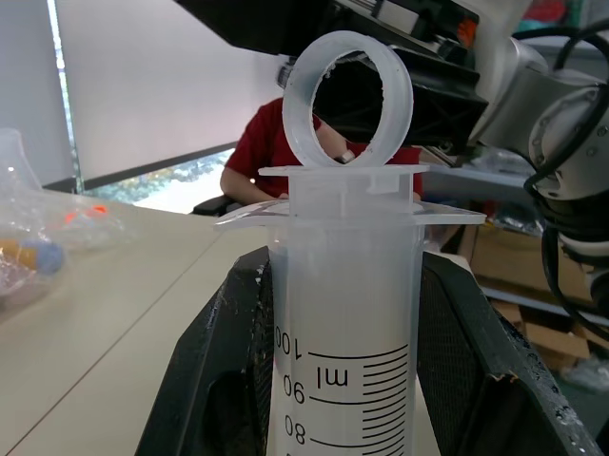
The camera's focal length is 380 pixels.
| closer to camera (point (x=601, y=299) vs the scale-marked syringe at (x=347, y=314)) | the scale-marked syringe at (x=347, y=314) |
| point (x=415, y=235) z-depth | 84 mm |
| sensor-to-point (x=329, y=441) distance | 87 mm |
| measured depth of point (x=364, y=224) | 79 mm |
